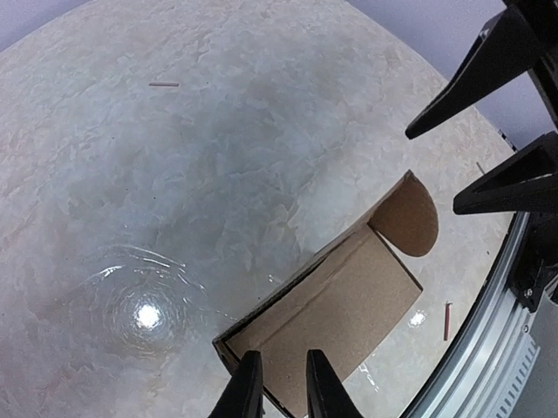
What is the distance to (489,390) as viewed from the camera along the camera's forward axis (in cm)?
25.0

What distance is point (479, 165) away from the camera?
1.219 feet

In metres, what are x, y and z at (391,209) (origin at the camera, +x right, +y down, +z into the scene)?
(0.057, 0.000, 0.150)

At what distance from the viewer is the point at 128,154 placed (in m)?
0.278

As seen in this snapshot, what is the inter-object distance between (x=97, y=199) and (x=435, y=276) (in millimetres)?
347

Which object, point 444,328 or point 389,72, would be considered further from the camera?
point 389,72

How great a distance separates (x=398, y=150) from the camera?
345 mm

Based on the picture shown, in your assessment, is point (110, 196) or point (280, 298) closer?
point (280, 298)

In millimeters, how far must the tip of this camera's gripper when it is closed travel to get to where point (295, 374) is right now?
57

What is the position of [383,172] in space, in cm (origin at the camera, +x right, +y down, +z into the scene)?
(11.4, -4.1, 32.8)

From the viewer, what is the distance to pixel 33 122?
268 millimetres

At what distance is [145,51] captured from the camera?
1.093 feet

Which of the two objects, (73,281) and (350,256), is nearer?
(350,256)

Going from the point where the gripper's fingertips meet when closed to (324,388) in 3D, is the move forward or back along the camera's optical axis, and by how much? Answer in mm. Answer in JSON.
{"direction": "back", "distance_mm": 25}

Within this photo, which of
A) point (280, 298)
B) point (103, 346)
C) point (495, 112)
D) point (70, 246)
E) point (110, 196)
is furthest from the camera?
point (495, 112)

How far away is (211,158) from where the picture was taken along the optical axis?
11.54 inches

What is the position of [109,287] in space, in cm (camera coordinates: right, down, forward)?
(-14.5, 6.7, 23.0)

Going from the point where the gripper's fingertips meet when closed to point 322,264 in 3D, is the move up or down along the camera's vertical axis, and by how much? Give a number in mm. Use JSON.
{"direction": "up", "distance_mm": 22}

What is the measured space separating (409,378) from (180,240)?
24.9 centimetres

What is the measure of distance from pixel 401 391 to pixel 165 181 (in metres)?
0.300

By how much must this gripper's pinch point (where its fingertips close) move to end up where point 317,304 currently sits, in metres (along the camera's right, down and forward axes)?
(0.018, -0.002, 0.060)

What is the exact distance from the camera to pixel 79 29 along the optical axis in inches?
13.14

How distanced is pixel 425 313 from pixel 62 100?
1.535 feet

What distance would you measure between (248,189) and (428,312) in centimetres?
21.8

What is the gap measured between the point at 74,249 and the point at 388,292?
25.7 cm

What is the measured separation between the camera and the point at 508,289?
12.02 inches

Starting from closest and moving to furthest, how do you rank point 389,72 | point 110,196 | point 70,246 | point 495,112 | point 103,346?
1. point 103,346
2. point 70,246
3. point 110,196
4. point 389,72
5. point 495,112
